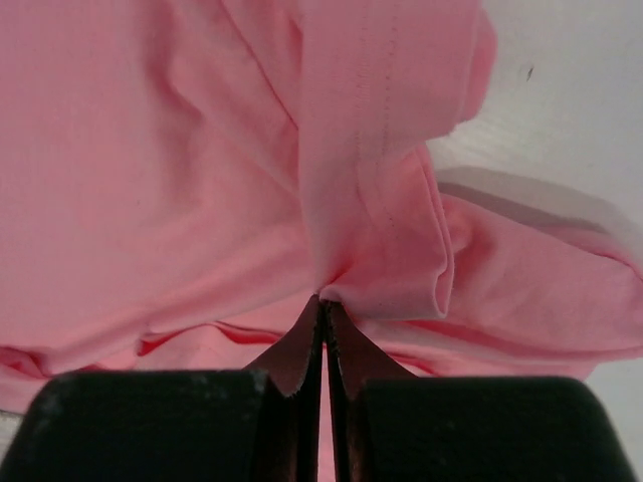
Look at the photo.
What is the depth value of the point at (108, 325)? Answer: 221 mm
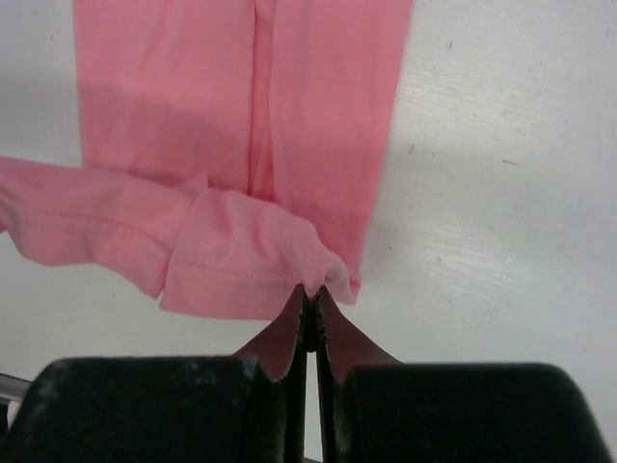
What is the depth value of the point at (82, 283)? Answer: 301 mm
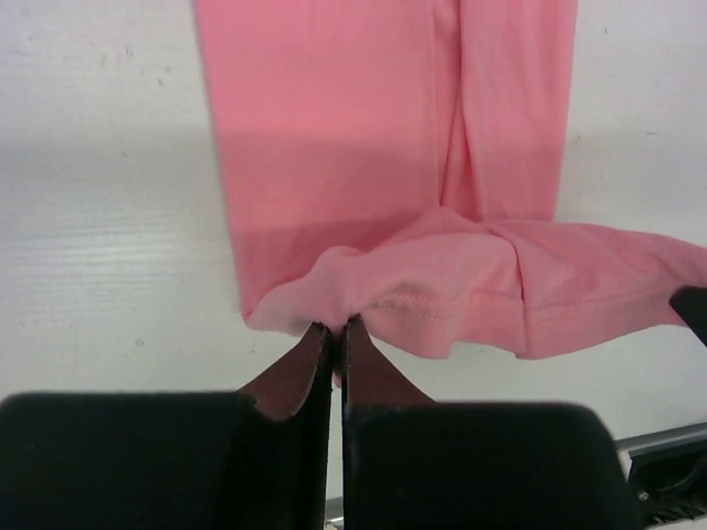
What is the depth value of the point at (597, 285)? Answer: 181 mm
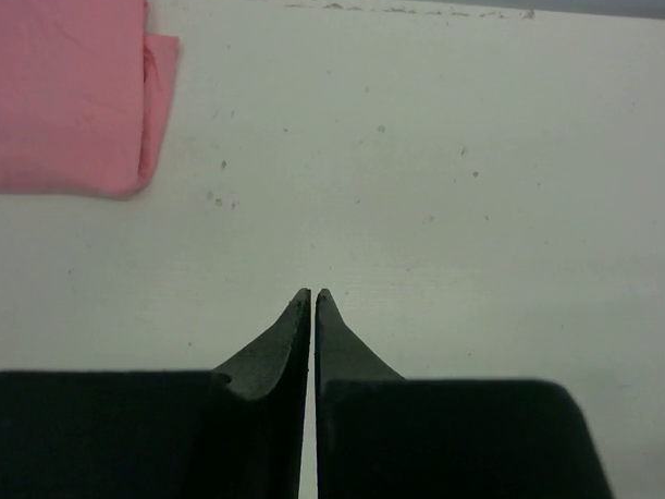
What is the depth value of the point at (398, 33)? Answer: 466 mm
